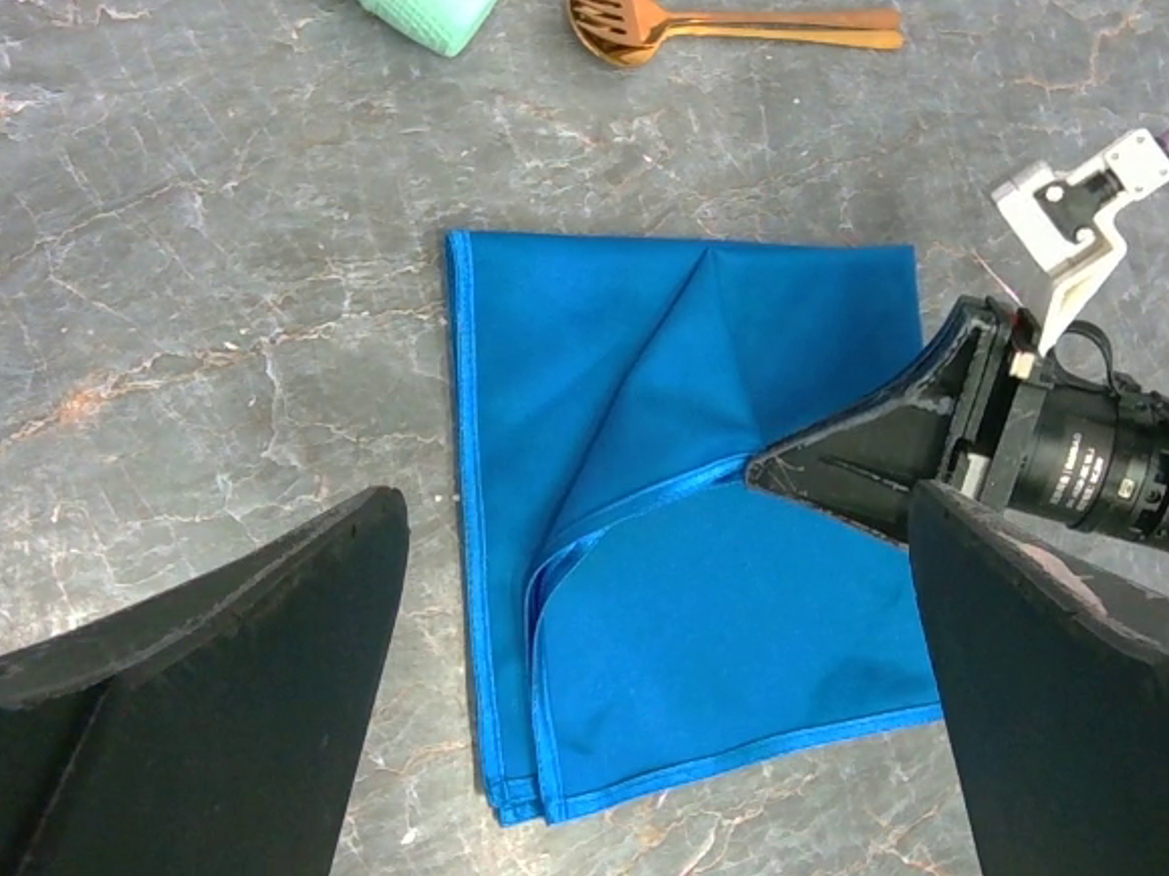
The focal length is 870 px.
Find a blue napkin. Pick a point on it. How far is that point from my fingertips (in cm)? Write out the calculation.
Where the fingertips would meet: pixel (653, 506), depth ≈ 14.9 cm
Blue napkin: pixel (696, 637), depth ≈ 39.6 cm
Forward = object depth - fingertip depth = 39.6 - 14.9 = 24.7 cm
Right of the fingertips ≈ 1.6 cm
Down from the fingertips ≈ 9.1 cm
Total distance = √(forward² + right² + down²) = √(24.7² + 1.6² + 9.1²) = 26.4 cm
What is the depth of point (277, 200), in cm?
33.1
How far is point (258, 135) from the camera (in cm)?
33.0
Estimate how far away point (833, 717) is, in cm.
42.7
